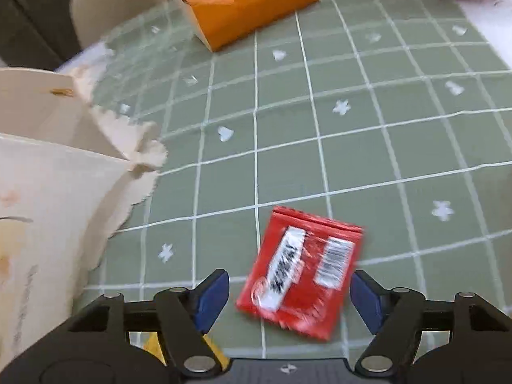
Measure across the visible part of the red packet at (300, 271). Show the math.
Real span ≈ 7.3 cm
Edge pixels: (281, 327), (320, 217)
Apparent span = √((320 − 281)² + (327 − 217)²) = 117 px
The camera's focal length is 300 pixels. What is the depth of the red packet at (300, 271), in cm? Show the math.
Depth = focal length × real span ÷ apparent span = 300 × 7.3 ÷ 117 = 18.7 cm
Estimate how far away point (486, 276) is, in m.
0.154
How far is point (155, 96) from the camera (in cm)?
31.5
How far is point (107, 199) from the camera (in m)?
0.240
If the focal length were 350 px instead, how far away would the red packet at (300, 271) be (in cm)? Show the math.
Depth = focal length × real span ÷ apparent span = 350 × 7.3 ÷ 117 = 21.8 cm
